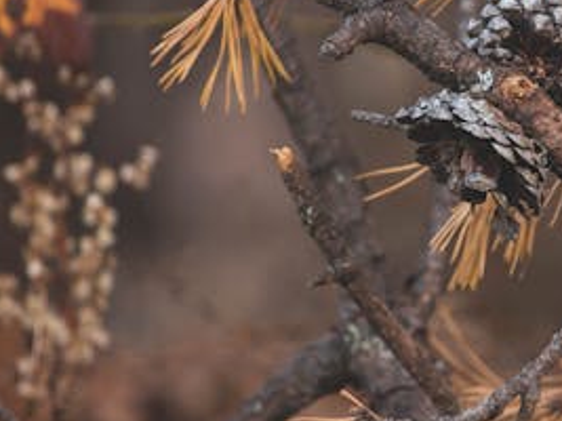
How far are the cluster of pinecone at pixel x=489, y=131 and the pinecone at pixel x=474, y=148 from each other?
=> 0.9 cm
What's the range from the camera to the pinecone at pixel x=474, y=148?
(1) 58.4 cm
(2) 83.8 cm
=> 1
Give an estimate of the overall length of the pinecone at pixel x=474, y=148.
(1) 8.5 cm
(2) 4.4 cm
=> 2
